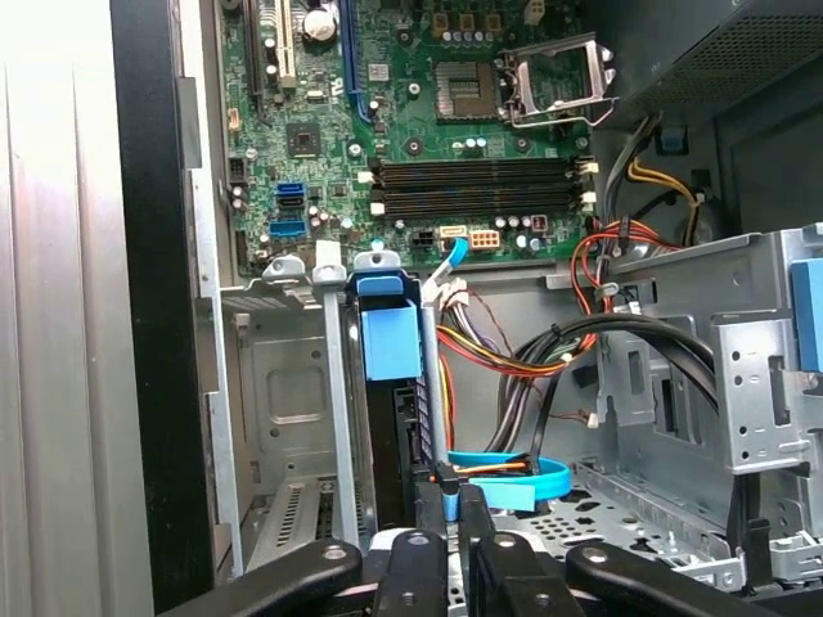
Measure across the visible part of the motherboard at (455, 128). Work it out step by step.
Physical size ~ 24.2 cm
Edges: (227, 139), (584, 123)
Size in pixels = sqrt((584 - 227)**2 + (139 - 123)**2) = 357 px
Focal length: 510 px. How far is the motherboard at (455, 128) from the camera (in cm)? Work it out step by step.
Depth = focal length * physical size / size in pixels = 510 * 24.2 / 357 = 34.6 cm
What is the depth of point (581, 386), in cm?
36.5
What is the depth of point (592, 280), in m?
0.337
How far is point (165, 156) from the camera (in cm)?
16.5
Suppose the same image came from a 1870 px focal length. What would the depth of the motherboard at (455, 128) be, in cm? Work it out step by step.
Depth = focal length * physical size / size in pixels = 1870 * 24.2 / 357 = 126.8 cm
